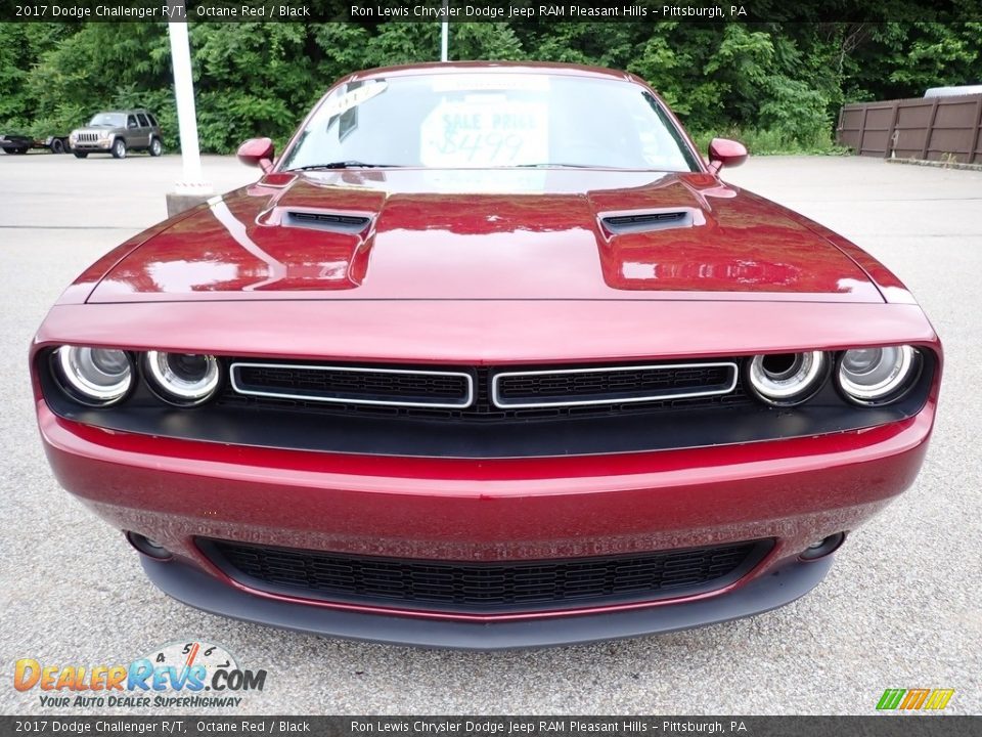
Operator: Determine the length of the car hood. I need it in meters. Round it. Leave out the unit.
Robot: 1.6
Operator: What is the depth value of the front grille @ (486, 577) in meters? Round it. Leave out the unit.
Robot: 1.9
Operator: how big is the front grille @ (486, 577) lengthwise
I need it in meters. Round it. Leave out the unit.
Robot: 1.1
Operator: How much distance lies between the hood scoop @ (651, 220) and the car hood @ (488, 243), point to point in meters? Round it. Leave out the unit.
Robot: 0.4
